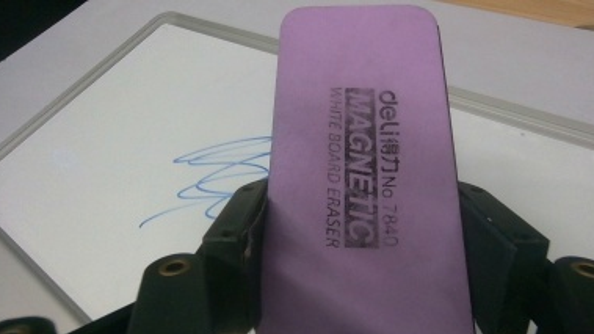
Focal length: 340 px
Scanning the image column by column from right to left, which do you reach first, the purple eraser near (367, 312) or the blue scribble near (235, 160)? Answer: the purple eraser
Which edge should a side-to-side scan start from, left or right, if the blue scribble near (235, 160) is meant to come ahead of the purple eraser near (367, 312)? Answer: left
